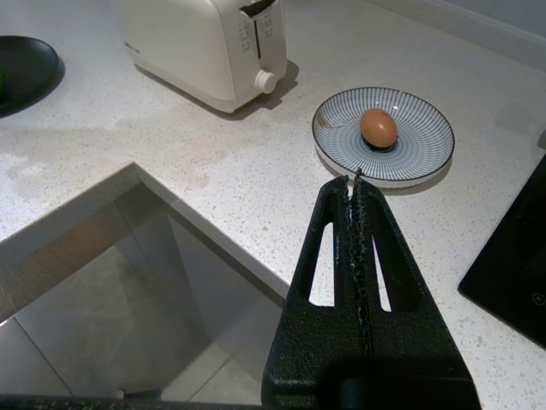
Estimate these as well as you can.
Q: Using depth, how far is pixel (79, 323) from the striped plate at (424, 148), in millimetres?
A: around 1269 millimetres
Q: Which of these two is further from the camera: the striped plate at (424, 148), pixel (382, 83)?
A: pixel (382, 83)
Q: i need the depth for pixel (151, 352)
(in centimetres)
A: around 128.9 centimetres
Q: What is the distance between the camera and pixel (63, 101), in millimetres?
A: around 589 millimetres
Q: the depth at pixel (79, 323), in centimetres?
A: around 134.0 centimetres
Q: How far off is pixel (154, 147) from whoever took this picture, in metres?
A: around 0.524 metres
